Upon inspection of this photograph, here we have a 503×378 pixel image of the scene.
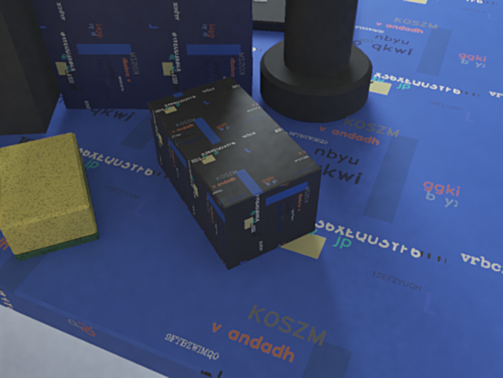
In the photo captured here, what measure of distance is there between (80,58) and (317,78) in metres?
0.20

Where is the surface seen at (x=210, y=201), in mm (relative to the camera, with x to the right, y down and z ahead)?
(-26, 8, 317)

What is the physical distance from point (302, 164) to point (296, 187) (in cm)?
1.6

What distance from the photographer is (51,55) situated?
432 mm

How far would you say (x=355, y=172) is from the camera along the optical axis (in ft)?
1.33

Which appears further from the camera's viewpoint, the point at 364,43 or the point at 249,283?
the point at 364,43

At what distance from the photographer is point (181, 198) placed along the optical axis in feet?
1.26

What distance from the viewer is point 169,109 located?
366 mm

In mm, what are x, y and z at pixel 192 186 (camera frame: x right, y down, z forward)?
(-39, -2, 341)

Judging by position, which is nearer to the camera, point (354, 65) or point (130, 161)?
point (130, 161)

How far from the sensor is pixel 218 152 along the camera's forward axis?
331mm

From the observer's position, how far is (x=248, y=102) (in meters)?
0.37

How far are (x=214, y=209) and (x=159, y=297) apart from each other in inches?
2.64

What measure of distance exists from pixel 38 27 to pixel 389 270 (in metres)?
0.35

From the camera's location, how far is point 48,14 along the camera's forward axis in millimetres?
407

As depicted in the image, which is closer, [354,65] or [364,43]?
[354,65]

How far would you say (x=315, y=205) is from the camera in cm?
34.1
